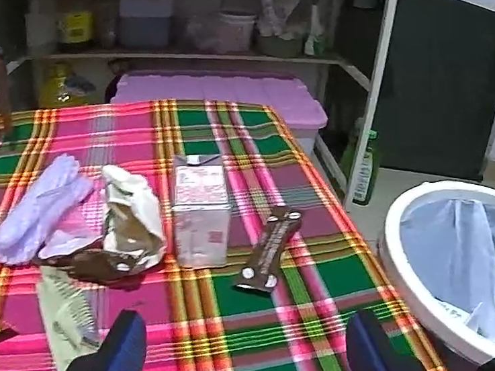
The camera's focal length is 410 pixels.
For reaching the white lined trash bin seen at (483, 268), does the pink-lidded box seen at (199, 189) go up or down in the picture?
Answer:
down
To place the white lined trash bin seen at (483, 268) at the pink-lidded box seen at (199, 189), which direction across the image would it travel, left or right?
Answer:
left
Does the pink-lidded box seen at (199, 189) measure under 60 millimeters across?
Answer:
yes
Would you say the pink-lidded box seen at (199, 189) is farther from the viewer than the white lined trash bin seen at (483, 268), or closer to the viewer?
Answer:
closer
